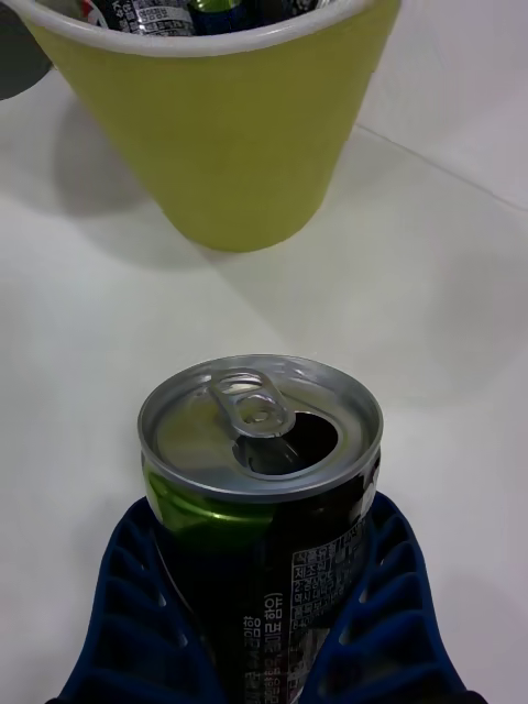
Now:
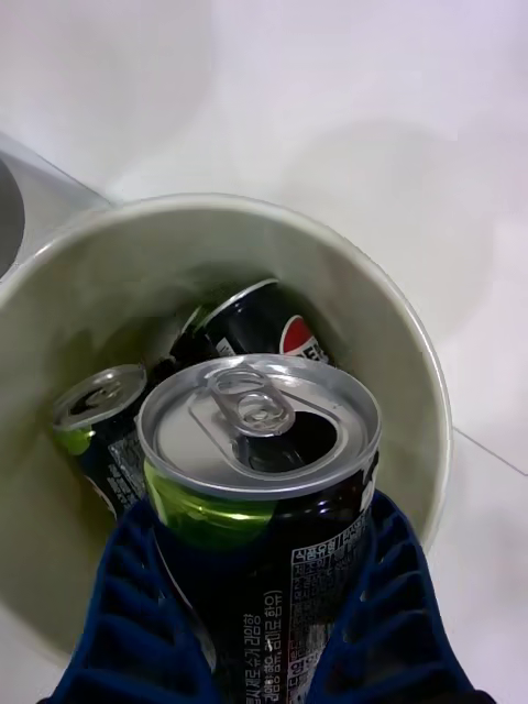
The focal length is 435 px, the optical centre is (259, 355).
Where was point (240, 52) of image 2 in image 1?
out of view
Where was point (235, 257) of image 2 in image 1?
out of view
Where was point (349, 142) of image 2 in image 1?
out of view
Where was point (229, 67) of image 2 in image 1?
out of view
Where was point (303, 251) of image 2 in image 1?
out of view
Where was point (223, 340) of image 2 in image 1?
out of view
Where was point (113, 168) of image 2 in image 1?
out of view
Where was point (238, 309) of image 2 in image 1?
out of view
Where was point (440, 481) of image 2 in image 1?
out of view
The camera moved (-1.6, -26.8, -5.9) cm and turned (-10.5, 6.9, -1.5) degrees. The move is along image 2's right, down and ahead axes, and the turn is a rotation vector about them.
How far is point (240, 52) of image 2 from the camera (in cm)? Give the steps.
In image 1: out of view, so can't triangulate
Depth ≈ 39.9 cm
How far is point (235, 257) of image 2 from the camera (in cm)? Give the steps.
In image 1: out of view, so can't triangulate
Depth ≈ 23.7 cm
